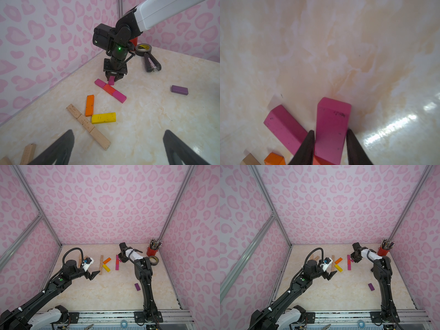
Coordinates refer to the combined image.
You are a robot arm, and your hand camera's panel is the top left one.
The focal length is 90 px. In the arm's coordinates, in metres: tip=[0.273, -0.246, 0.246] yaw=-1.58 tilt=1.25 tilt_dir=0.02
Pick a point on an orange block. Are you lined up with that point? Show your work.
Orange block: at (89, 105)
Where the gripper would land, going straight down: (126, 162)
Error right in the picture ≈ -0.140 m
Error up in the picture ≈ 0.172 m
Picture right, in the arm's axes = (cos(yaw), sin(yaw)) = (cos(-1.58), sin(-1.58)) = (-0.009, -1.000)
Picture up, in the arm's axes = (-sin(yaw), cos(yaw)) = (1.000, -0.009)
Move = error right × picture right + error up × picture up = -0.140 × (-0.009, -1.000) + 0.172 × (1.000, -0.009) = (0.173, 0.138) m
Goal = tip + move = (0.273, -0.246) + (0.173, 0.138) = (0.446, -0.108) m
Length of the move = √(0.173² + 0.138²) = 0.221 m
Lined up (within 0.02 m)? 0.221 ≥ 0.02, so no
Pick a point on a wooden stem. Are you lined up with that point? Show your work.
Wooden stem: at (87, 126)
Where the gripper would land, going straight down: (126, 162)
Error right in the picture ≈ -0.131 m
Error up in the picture ≈ 0.095 m
Picture right, in the arm's axes = (cos(yaw), sin(yaw)) = (cos(-1.58), sin(-1.58)) = (-0.009, -1.000)
Picture up, in the arm's axes = (-sin(yaw), cos(yaw)) = (1.000, -0.009)
Move = error right × picture right + error up × picture up = -0.131 × (-0.009, -1.000) + 0.095 × (1.000, -0.009) = (0.096, 0.130) m
Goal = tip + move = (0.273, -0.246) + (0.096, 0.130) = (0.369, -0.116) m
Length of the move = √(0.096² + 0.130²) = 0.162 m
Lined up (within 0.02 m)? 0.162 ≥ 0.02, so no
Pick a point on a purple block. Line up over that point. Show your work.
Purple block: at (179, 90)
Where the gripper would land, going straight down: (126, 162)
Error right in the picture ≈ 0.240 m
Error up in the picture ≈ 0.217 m
Picture right, in the arm's axes = (cos(yaw), sin(yaw)) = (cos(-1.58), sin(-1.58)) = (-0.009, -1.000)
Picture up, in the arm's axes = (-sin(yaw), cos(yaw)) = (1.000, -0.009)
Move = error right × picture right + error up × picture up = 0.240 × (-0.009, -1.000) + 0.217 × (1.000, -0.009) = (0.215, -0.242) m
Goal = tip + move = (0.273, -0.246) + (0.215, -0.242) = (0.488, -0.488) m
Length of the move = √(0.215² + (-0.242)²) = 0.324 m
Lined up already (within 0.02 m)? 0.324 ≥ 0.02, so no
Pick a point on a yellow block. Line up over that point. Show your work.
Yellow block: at (103, 117)
Where the gripper would land, going straight down: (126, 162)
Error right in the picture ≈ -0.077 m
Error up in the picture ≈ 0.120 m
Picture right, in the arm's axes = (cos(yaw), sin(yaw)) = (cos(-1.58), sin(-1.58)) = (-0.009, -1.000)
Picture up, in the arm's axes = (-sin(yaw), cos(yaw)) = (1.000, -0.009)
Move = error right × picture right + error up × picture up = -0.077 × (-0.009, -1.000) + 0.120 × (1.000, -0.009) = (0.121, 0.076) m
Goal = tip + move = (0.273, -0.246) + (0.121, 0.076) = (0.394, -0.170) m
Length of the move = √(0.121² + 0.076²) = 0.143 m
Lined up already (within 0.02 m)? 0.143 ≥ 0.02, so no
